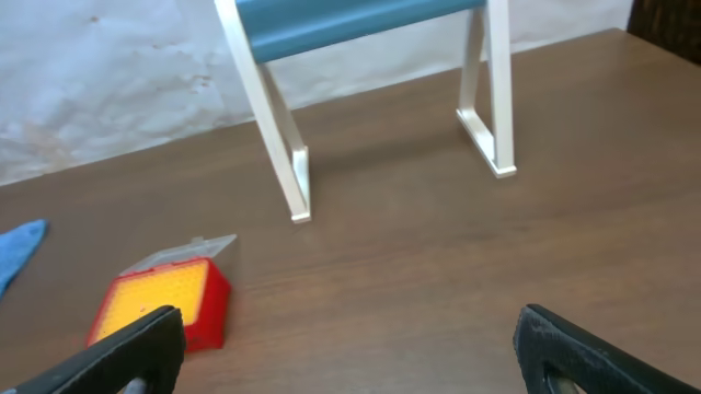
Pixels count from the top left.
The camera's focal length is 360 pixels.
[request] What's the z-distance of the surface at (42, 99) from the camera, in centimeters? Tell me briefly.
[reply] Close to 67.3 centimetres.
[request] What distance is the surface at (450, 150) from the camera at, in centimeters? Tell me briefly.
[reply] Looks like 54.1 centimetres.
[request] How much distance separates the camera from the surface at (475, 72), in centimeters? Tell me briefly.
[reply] The depth is 50.0 centimetres.
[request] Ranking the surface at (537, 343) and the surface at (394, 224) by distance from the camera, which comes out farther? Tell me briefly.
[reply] That's the surface at (394, 224).
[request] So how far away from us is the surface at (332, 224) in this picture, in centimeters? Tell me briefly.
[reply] It's 48.7 centimetres away.
